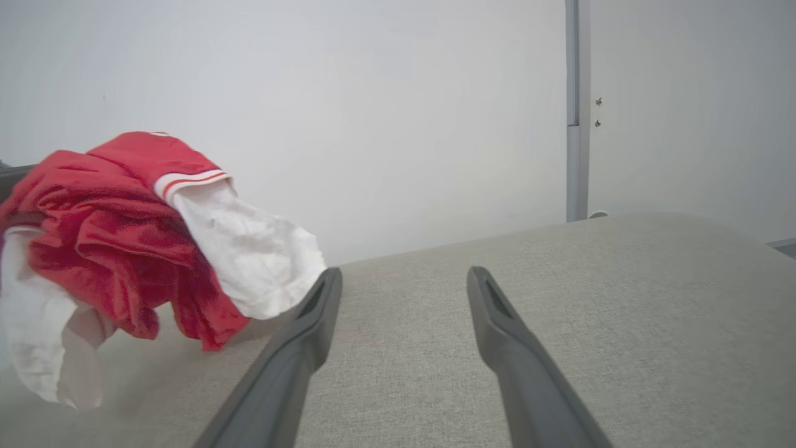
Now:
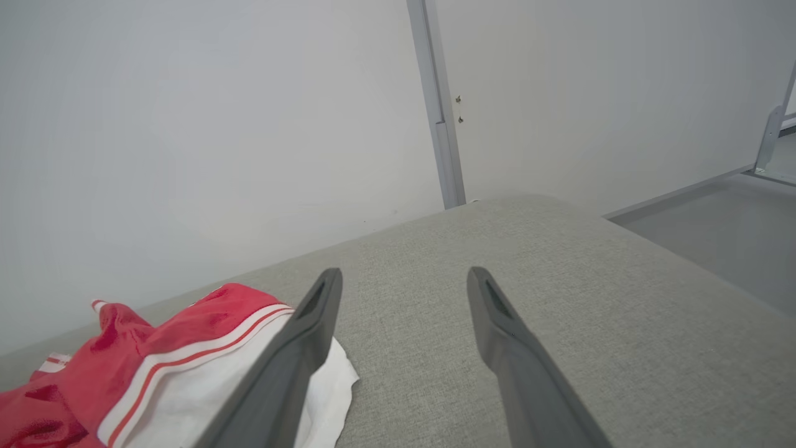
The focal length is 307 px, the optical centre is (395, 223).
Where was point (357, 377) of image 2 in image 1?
hidden
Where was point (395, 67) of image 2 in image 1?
[537, 65]
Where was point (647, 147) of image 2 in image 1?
out of view
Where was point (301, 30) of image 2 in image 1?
[446, 26]
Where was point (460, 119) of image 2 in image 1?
[597, 123]
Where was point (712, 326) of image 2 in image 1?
out of view
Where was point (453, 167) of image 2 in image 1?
[580, 174]
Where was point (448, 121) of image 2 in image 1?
[583, 124]
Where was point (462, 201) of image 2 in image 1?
[584, 215]
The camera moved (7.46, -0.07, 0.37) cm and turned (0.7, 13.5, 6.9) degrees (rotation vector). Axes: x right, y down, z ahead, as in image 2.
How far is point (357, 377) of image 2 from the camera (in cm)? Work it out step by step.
Match in image 1: hidden, so can't triangulate
Depth by eye ≈ 21.8 cm
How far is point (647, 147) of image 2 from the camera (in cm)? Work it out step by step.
Match in image 1: out of view, so can't triangulate
Depth by eye ≈ 75.9 cm
